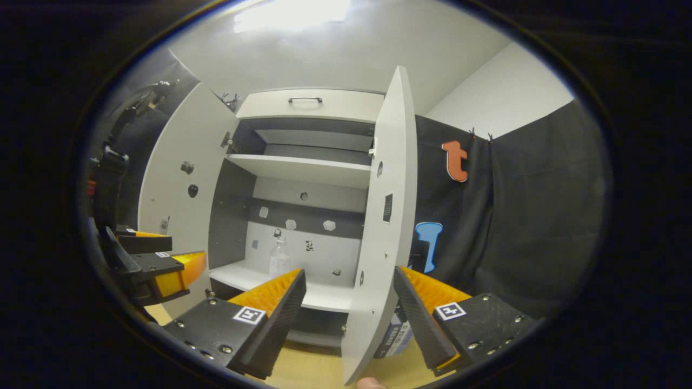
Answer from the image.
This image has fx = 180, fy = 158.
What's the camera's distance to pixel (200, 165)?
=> about 34.4cm
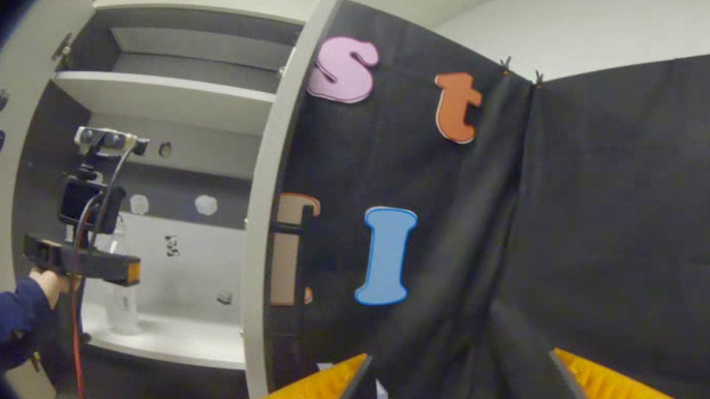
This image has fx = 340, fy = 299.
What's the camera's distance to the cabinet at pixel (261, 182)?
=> about 21.4cm
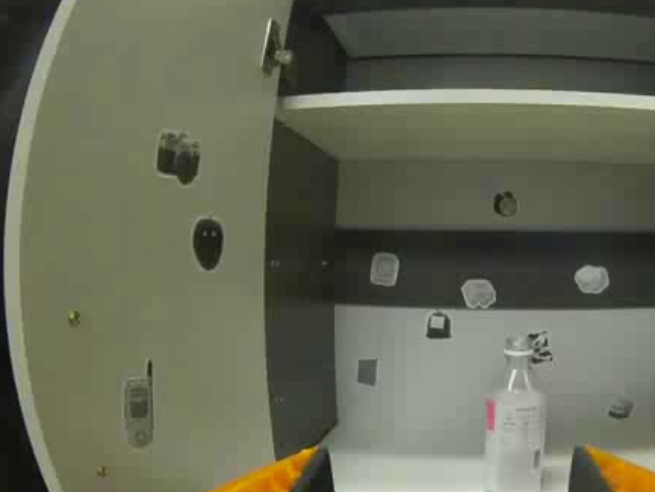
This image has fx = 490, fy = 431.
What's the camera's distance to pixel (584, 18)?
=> about 45.5cm
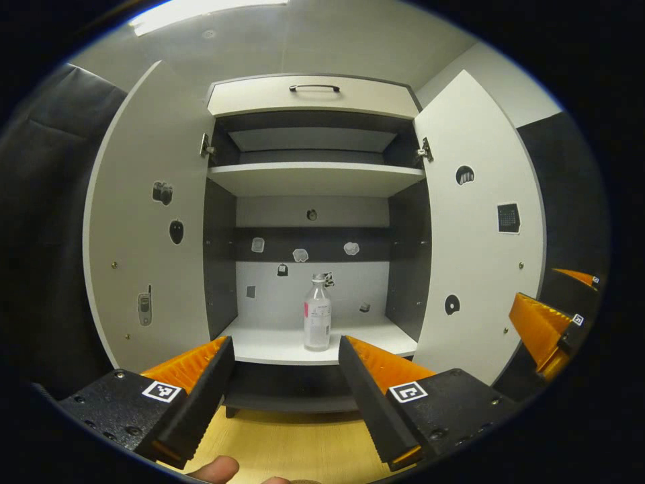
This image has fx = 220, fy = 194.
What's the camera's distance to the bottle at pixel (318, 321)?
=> about 42.3cm
